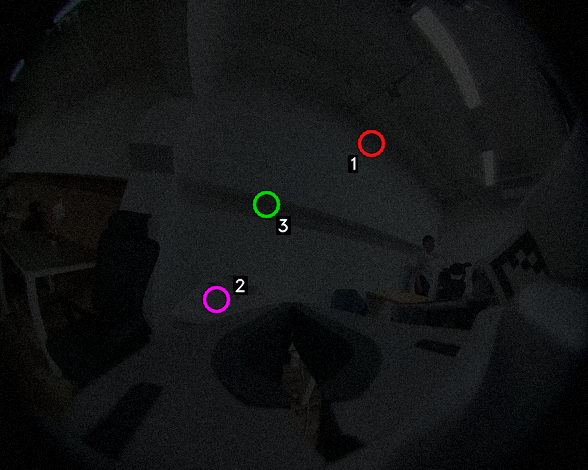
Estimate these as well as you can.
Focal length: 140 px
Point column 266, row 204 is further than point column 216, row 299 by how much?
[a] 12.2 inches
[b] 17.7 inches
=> [b]
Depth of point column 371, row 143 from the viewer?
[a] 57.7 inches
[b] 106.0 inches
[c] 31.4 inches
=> [a]
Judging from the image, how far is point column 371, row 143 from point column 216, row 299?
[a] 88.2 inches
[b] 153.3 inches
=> [a]
